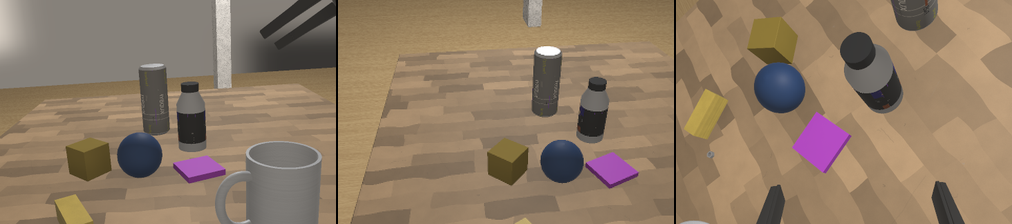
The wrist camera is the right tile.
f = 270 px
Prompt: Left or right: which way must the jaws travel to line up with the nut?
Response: Left, I think.

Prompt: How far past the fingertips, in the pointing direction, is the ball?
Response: The ball is 20.2 centimeters ahead.

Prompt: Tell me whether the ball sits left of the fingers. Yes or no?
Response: Yes

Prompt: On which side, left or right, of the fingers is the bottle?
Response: Hmm, right.

